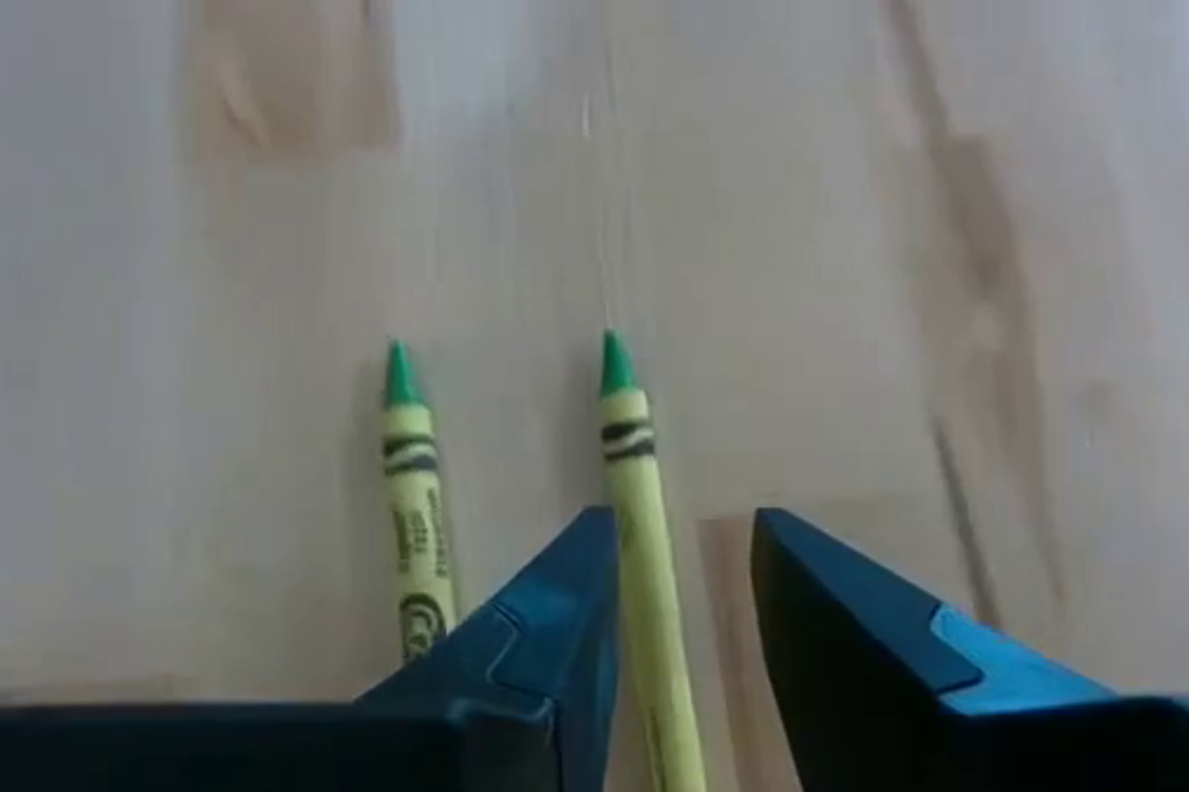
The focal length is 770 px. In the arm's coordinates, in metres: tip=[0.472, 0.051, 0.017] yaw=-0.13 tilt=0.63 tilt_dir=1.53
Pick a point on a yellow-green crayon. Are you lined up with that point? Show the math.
Yellow-green crayon: at (647, 574)
Spot straight below the gripper: (701, 562)
Gap right in the picture ~ -0.009 m
Gap up in the picture ~ -0.002 m
Picture right, in the arm's axes = (cos(yaw), sin(yaw)) = (cos(-0.13), sin(-0.13)) = (0.992, -0.130)
Picture up, in the arm's axes = (-sin(yaw), cos(yaw)) = (0.130, 0.992)
Move = gap right * picture right + gap up * picture up = -0.009 * (0.992, -0.130) + (-0.002) * (0.130, 0.992) = (-0.009, -0.001) m
Target = tip + move = (0.472, 0.051) + (-0.009, -0.001) = (0.463, 0.050) m
Length of the move = sqrt((-0.009)**2 + (-0.001)**2) = 0.009 m
Lined up (within 0.02 m)? 0.009 < 0.02, so yes
